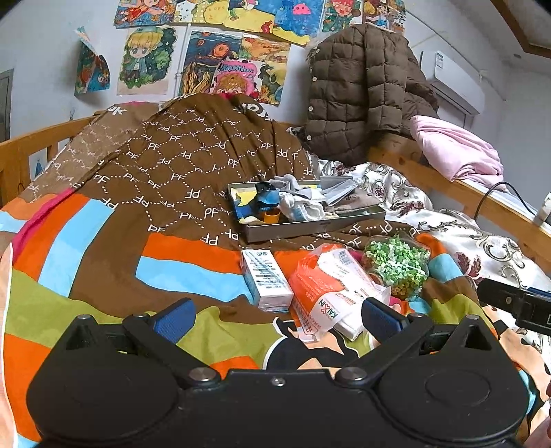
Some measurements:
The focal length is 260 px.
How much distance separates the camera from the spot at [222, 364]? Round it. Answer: Approx. 0.21 m.
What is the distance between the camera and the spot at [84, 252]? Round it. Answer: Approx. 0.25 m.
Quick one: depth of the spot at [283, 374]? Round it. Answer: Approx. 0.06 m.
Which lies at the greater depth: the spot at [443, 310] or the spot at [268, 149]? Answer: The spot at [268, 149].
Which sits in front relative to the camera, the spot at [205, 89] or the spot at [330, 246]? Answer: The spot at [330, 246].
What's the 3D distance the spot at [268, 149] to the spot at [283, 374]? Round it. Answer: Approx. 0.78 m.
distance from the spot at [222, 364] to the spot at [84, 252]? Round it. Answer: Approx. 0.22 m.
